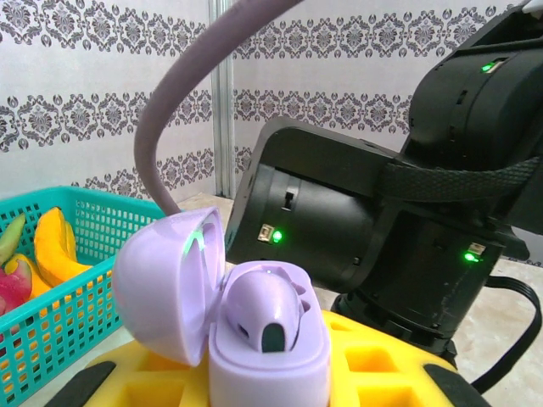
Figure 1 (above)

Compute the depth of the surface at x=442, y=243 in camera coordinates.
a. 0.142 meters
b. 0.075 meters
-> a
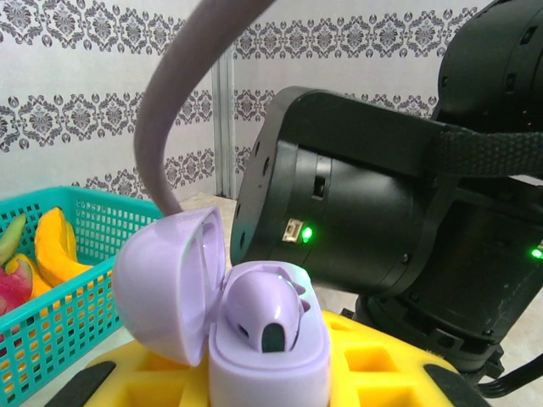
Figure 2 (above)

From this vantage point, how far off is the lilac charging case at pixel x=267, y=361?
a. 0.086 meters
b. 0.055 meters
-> b
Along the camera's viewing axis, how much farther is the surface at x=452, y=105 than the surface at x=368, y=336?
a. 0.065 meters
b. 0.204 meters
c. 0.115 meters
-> a
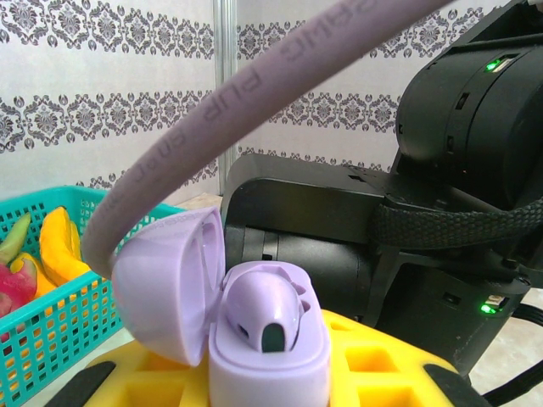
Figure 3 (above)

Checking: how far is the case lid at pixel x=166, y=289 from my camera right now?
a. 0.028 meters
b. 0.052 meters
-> b
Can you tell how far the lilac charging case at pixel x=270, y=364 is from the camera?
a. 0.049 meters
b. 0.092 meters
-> a
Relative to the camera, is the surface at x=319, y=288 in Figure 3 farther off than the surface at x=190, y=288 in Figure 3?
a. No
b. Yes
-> b
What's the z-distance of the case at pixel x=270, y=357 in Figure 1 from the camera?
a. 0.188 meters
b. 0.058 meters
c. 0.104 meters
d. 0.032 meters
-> b
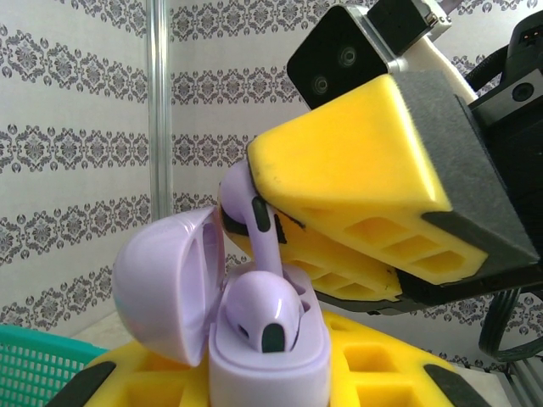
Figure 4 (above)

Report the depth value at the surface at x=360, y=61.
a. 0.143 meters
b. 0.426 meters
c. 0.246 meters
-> a
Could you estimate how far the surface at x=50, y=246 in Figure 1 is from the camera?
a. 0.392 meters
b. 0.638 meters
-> a
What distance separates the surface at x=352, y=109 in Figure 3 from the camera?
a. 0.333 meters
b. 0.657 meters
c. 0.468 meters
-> b
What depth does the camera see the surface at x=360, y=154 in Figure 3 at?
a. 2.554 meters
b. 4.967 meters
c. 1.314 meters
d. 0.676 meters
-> d
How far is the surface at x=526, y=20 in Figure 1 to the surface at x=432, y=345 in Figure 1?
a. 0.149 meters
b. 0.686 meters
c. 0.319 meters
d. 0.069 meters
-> a
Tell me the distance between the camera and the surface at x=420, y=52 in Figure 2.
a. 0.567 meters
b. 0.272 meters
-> a
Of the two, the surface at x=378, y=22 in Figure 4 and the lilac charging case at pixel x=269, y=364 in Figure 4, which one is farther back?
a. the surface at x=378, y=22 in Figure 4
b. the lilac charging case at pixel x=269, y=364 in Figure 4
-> a
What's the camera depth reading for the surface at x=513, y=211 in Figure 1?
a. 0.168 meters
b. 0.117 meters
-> b
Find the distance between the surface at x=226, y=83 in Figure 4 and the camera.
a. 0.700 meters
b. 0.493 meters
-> a
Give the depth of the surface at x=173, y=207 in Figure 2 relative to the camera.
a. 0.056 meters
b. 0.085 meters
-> b
